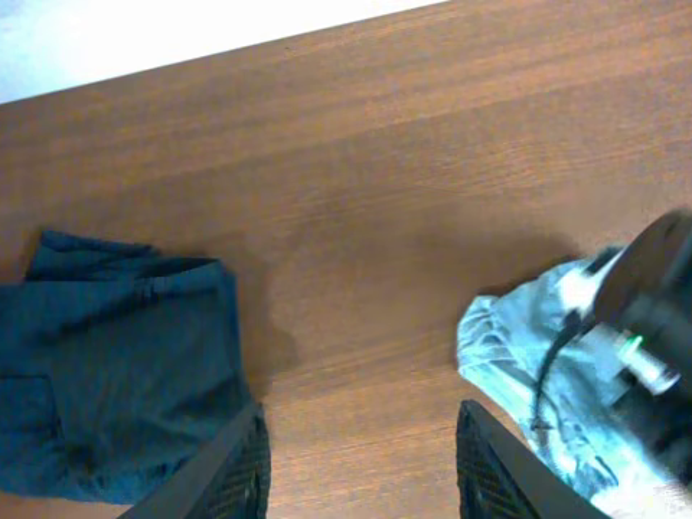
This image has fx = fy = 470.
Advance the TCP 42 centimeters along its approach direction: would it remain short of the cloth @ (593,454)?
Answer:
no
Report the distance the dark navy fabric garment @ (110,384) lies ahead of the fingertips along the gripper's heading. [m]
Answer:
0.260 meters
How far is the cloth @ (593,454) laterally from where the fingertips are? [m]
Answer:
0.221 meters right
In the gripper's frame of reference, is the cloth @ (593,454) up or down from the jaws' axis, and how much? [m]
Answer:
0.297 meters down
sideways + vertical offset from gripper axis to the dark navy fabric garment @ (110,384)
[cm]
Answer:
23.4 centimeters left and 21.7 centimeters down
